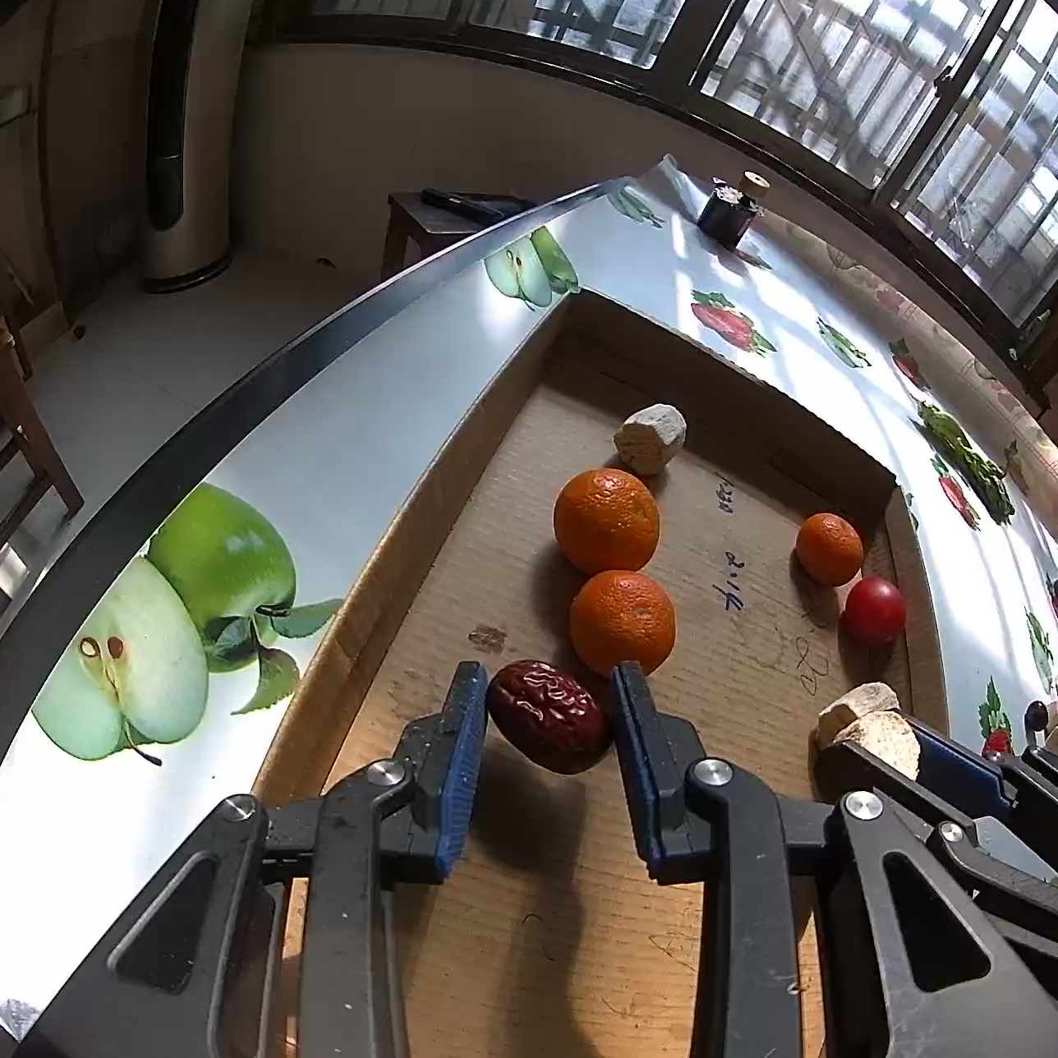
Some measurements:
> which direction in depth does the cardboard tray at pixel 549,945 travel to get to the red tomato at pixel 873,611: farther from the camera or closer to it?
farther
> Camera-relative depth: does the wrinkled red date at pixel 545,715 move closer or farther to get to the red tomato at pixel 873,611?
farther
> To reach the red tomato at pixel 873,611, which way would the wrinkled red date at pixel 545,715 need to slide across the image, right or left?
right
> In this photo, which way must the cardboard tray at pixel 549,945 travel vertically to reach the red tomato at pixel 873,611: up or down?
up
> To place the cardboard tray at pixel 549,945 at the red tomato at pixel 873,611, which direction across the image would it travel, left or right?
right
